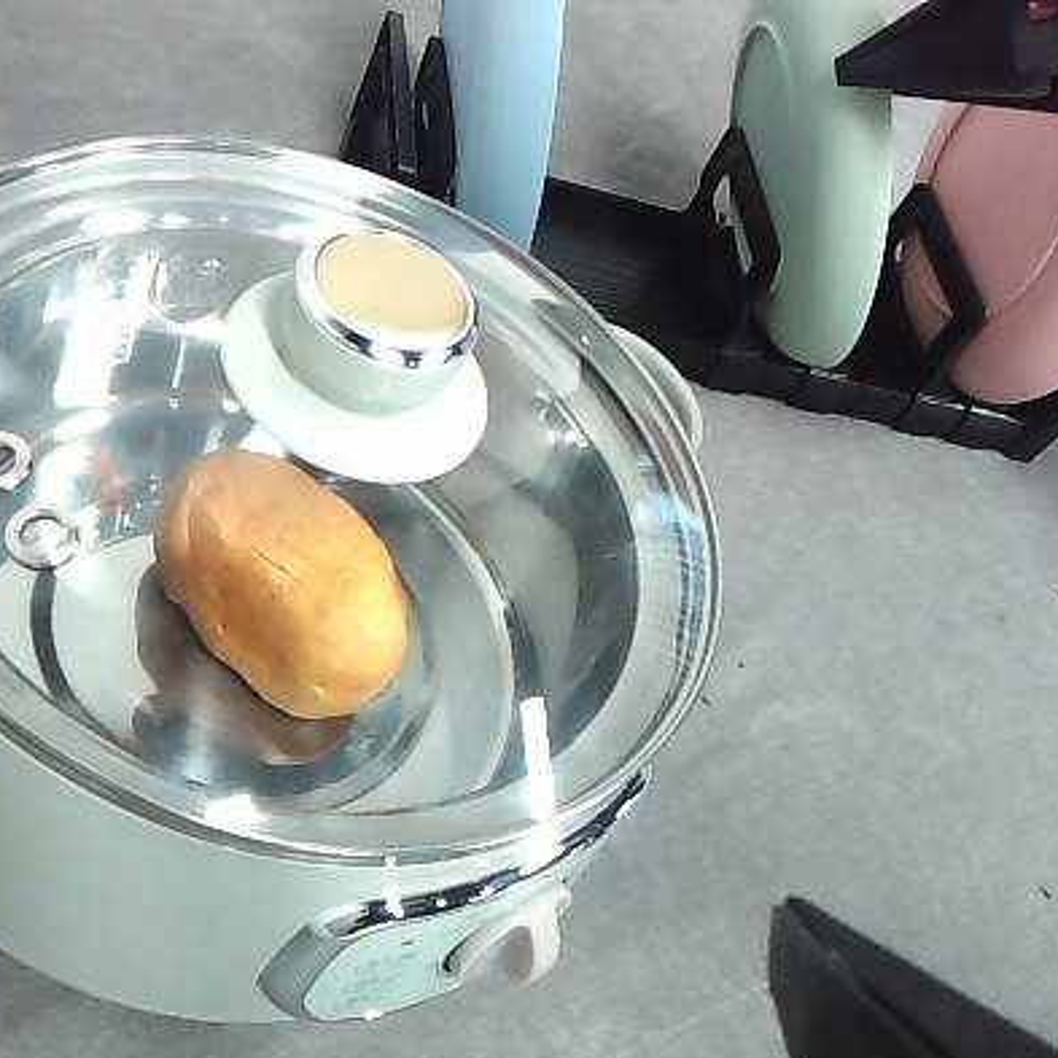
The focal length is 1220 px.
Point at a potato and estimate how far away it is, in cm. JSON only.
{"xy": [284, 580], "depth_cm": 35.8}
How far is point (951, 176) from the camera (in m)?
0.653
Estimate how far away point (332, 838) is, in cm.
27.1
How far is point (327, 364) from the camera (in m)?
0.287
